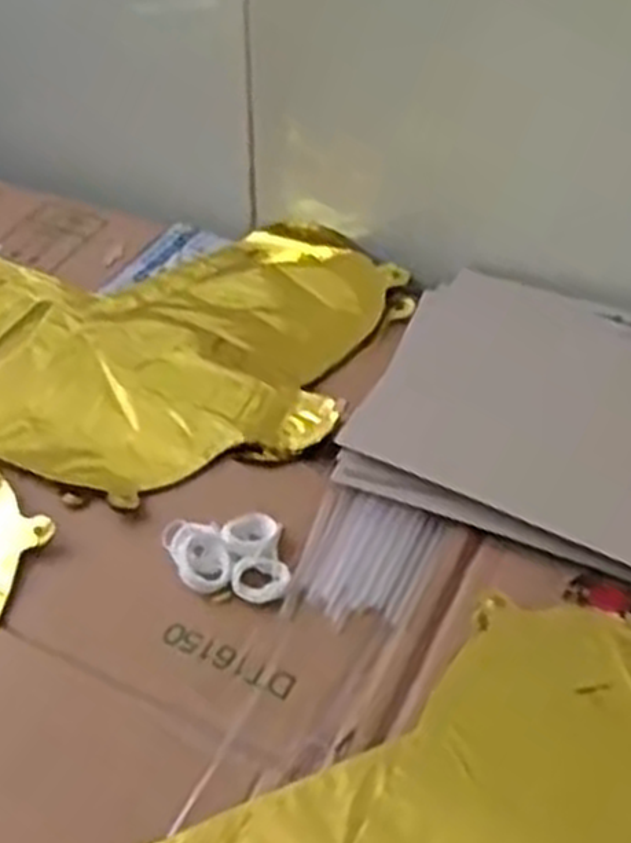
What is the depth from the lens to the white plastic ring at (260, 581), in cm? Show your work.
Edges: (230, 581), (291, 581)
Physical size parallel to the image plane ≈ 2.9 cm
Size in pixels = 291 - 230 = 61 px
Focal length ≈ 1100 px
Distance = focal length × physical size / size in pixels = 1100 × 2.9 / 61 = 52.3 cm
